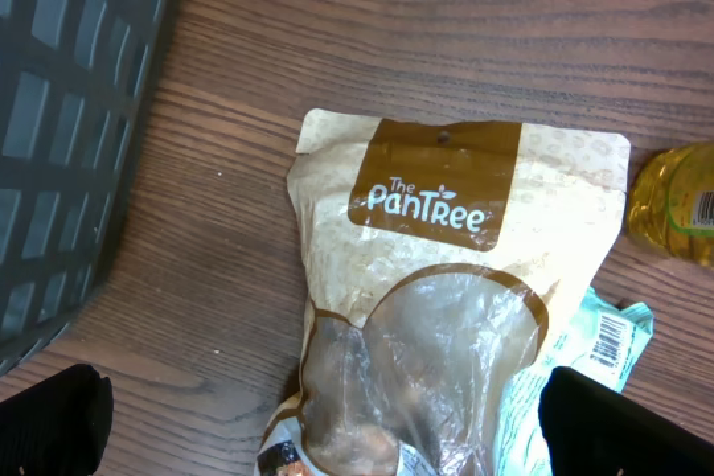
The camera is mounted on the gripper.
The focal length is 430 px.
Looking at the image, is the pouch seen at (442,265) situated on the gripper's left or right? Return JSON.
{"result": "right"}

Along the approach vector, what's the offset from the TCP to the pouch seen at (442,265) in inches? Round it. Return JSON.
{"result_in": 4}

